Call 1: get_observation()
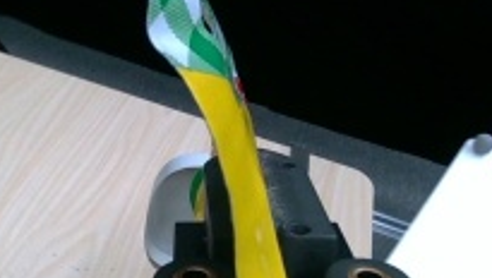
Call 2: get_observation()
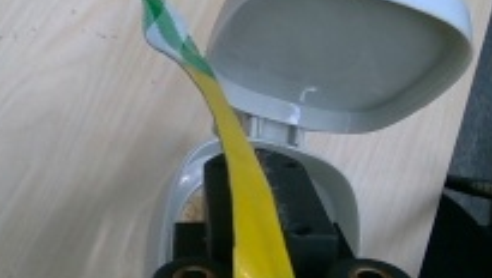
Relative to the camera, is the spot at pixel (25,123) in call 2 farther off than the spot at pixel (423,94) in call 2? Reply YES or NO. YES
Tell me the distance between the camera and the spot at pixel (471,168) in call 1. About 173mm
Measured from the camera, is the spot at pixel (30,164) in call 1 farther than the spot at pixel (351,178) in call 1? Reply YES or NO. NO
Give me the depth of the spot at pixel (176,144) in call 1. About 547mm
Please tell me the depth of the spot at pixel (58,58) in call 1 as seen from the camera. About 1669mm
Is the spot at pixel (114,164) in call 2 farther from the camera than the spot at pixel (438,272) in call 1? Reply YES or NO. YES
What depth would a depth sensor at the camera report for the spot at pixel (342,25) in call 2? About 156mm
